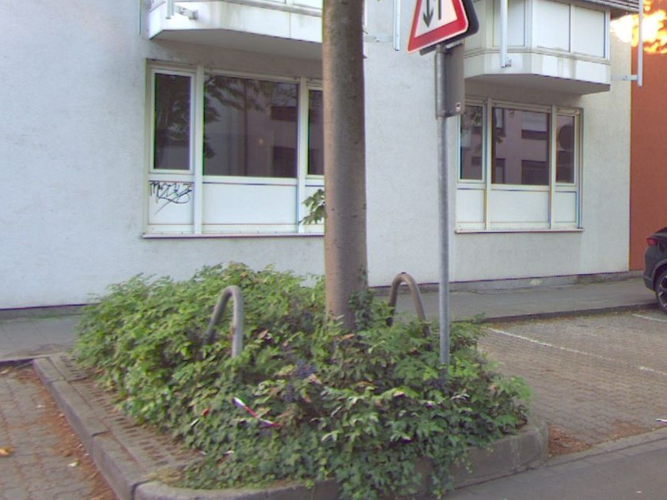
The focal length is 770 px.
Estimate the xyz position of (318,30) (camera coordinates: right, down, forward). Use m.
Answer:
(-0.09, -1.28, 4.70)

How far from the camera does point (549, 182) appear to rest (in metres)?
13.1

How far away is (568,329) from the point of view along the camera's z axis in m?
8.95

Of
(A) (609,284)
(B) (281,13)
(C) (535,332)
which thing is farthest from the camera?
(A) (609,284)

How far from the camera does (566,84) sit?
12.7 meters

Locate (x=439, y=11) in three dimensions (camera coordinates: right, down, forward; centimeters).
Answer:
(62, -137, 450)

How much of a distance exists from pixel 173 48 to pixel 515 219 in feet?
19.9

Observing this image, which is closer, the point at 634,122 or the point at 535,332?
the point at 535,332

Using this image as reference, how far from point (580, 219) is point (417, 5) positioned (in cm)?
949

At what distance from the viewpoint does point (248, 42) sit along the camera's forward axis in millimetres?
10319

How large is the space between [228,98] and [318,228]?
1024cm

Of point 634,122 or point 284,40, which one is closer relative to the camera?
point 284,40

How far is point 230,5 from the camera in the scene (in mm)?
9167

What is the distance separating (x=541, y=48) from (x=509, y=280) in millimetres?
3753

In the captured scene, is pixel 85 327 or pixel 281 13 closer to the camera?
pixel 85 327

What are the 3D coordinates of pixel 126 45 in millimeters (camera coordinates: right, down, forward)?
(-2475, -2404, 9869)

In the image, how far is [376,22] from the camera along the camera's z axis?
1134cm

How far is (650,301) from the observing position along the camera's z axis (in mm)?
10931

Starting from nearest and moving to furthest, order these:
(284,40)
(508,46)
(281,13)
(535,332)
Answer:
(535,332)
(281,13)
(284,40)
(508,46)

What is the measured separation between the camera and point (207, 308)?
509 cm

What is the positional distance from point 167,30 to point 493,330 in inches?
209

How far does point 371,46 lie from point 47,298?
17.4 feet

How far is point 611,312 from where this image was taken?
33.3ft
